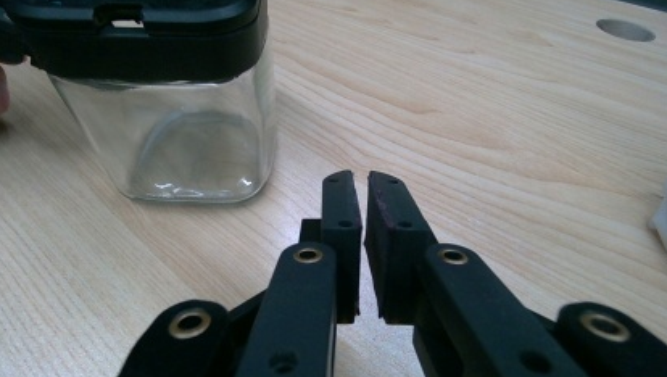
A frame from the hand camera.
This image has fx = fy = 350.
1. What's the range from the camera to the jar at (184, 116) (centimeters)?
Somewhere near 12.5 cm.
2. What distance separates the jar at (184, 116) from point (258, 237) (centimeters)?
That's roughly 5.8 cm.
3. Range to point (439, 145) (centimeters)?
Its depth is about 20.1 cm.
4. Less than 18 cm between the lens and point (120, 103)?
yes
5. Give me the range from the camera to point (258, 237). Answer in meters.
I'd say 0.152 m.
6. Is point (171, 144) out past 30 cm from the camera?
no
